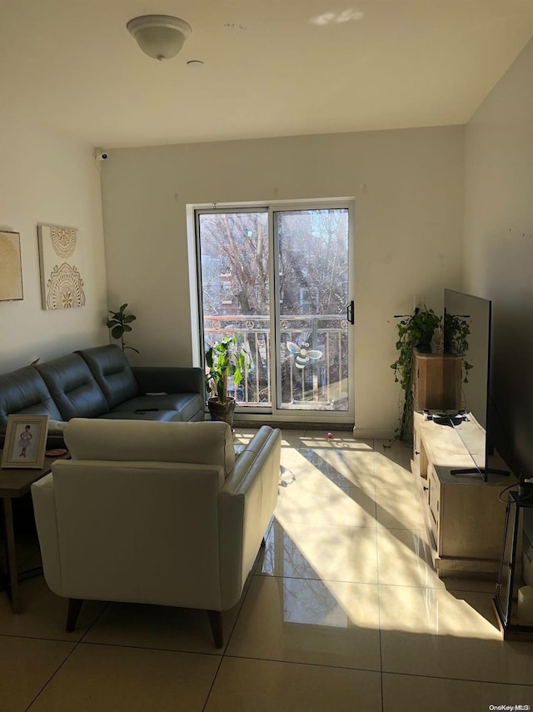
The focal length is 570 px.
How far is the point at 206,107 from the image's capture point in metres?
4.00

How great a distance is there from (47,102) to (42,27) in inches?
48.2

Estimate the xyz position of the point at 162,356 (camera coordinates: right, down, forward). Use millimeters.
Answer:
(-991, 4, 5488)

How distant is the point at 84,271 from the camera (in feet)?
16.6

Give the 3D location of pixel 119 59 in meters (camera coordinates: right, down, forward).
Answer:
(-0.79, -1.60, 3.10)

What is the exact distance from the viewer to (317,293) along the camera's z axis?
532cm

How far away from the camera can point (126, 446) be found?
2.28 metres

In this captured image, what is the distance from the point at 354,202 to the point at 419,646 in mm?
3745

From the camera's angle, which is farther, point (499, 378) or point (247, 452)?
point (499, 378)

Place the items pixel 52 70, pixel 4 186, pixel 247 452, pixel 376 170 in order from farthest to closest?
pixel 376 170, pixel 4 186, pixel 52 70, pixel 247 452

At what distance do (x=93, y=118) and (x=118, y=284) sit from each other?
162 cm

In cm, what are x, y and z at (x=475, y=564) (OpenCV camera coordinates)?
(100, 100, 276)

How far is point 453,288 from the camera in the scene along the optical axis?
16.1 ft

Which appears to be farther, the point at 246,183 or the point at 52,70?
the point at 246,183

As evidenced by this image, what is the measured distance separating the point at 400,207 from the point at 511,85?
166cm

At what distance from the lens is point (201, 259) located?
553cm

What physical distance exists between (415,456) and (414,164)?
2446 millimetres

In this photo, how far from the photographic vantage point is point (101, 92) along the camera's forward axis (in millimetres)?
3654

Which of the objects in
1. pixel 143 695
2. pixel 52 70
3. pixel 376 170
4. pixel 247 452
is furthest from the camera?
pixel 376 170

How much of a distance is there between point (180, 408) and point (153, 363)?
48.0 inches

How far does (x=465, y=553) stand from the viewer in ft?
9.11

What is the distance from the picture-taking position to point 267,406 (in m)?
5.59

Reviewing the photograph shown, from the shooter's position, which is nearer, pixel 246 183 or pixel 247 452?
pixel 247 452
